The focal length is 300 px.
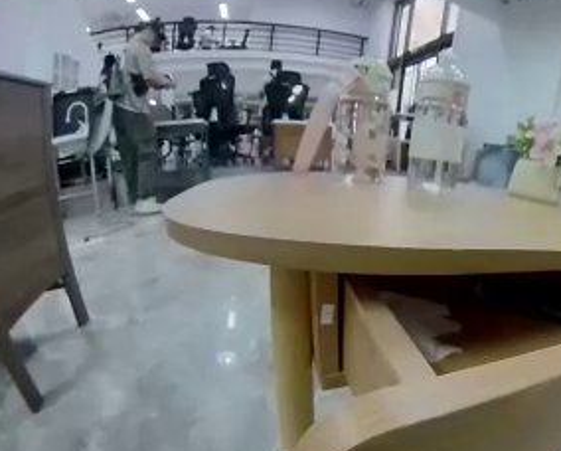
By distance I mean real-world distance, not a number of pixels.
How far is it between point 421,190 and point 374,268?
301 millimetres

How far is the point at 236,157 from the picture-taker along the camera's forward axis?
4.31m

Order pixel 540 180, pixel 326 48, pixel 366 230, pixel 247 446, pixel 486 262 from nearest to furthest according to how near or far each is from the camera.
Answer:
pixel 486 262 < pixel 366 230 < pixel 540 180 < pixel 247 446 < pixel 326 48

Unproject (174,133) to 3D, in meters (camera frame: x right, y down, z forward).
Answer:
(-0.997, -0.852, 3.083)

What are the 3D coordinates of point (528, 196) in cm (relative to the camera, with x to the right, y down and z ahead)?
(44.4, -8.6, 44.6)

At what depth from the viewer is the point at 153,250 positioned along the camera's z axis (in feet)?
6.01

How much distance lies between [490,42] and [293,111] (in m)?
2.85

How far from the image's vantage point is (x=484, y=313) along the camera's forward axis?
241 millimetres

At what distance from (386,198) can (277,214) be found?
13.2 cm

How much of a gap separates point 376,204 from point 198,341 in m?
0.78

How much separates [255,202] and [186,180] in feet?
10.56

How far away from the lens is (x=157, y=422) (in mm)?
592

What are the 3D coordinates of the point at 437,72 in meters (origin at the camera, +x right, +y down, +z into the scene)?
(0.189, -0.224, 0.377)

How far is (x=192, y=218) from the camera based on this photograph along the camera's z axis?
0.22m

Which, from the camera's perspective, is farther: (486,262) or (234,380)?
(234,380)

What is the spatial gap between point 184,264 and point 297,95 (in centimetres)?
290.8

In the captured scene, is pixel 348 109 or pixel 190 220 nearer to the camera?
pixel 190 220

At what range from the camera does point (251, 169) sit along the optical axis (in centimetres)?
359.1

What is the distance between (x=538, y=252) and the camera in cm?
13.7

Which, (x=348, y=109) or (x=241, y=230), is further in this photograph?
(x=348, y=109)

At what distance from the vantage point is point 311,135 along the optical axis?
524mm

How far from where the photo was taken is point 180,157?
128.67 inches

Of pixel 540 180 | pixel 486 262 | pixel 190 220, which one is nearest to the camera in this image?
pixel 486 262
